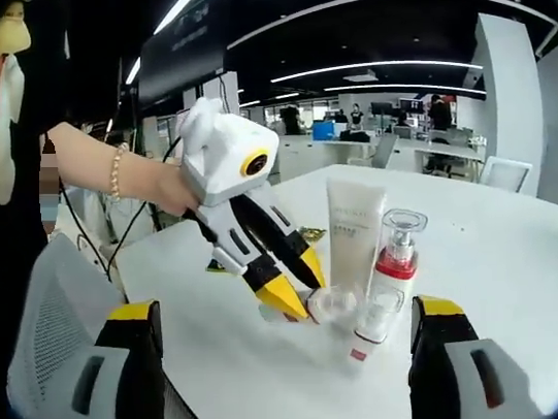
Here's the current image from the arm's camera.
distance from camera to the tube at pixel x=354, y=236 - 197 mm.
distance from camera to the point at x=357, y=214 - 190 mm.
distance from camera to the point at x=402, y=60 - 3362 mm.
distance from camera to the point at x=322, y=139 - 2867 mm.
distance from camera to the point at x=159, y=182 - 204 mm.
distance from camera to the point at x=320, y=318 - 174 mm.
